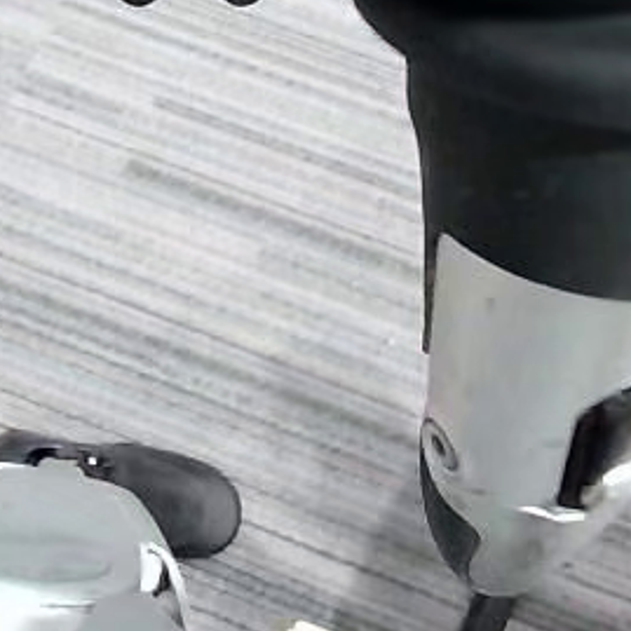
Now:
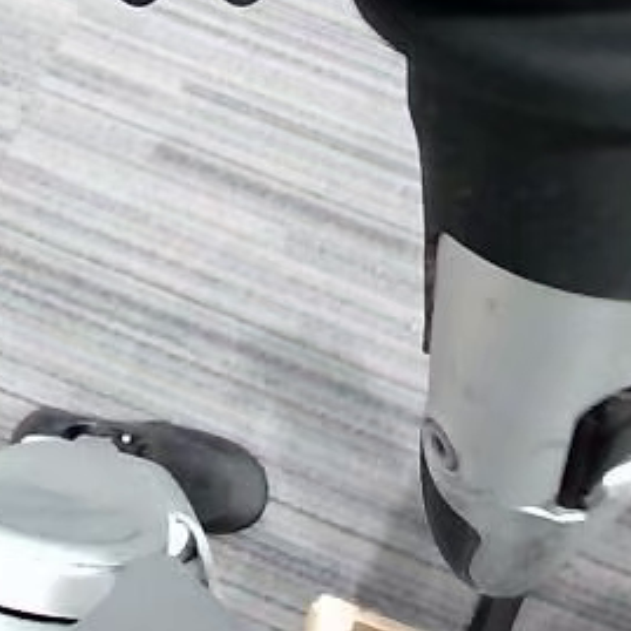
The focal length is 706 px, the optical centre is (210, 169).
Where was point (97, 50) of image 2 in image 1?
[67, 68]
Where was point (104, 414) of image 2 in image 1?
[73, 436]
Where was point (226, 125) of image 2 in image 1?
[198, 140]
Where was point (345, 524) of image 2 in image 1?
[322, 547]
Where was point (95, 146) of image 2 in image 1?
[64, 164]
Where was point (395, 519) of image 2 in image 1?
[374, 541]
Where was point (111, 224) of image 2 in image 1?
[81, 242]
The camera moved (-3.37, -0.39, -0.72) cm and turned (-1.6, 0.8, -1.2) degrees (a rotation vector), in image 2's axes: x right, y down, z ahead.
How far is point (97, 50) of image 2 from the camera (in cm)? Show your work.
In image 1: (67, 68)
Lens distortion: small
Without the rotation = (67, 68) rotated by (1.6, -0.8, 1.2) degrees = (58, 44)
Disparity in x = 58 − 97 = -39 px
Pixels from centre = 58 − 210 = -152 px
Depth = (focal length × move right − pixels from centre × move ahead) ÷ disparity = (706 × (-3.37) − (-152) × (-0.72)) ÷ (-39) = (-2379.22 − 109.44) ÷ (-39) = -2488.66 ÷ (-39) = 63.8 cm
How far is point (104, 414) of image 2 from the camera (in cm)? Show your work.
In image 1: (73, 436)
Lens distortion: small
Without the rotation = (73, 436) rotated by (1.6, -0.8, 1.2) degrees = (59, 411)
Disparity in x = 59 − 104 = -45 px
Pixels from centre = 59 − 210 = -151 px
Depth = (focal length × move right − pixels from centre × move ahead) ÷ disparity = (706 × (-3.37) − (-151) × (-0.72)) ÷ (-45) = (-2379.22 − 108.72) ÷ (-45) = -2487.94 ÷ (-45) = 55.3 cm
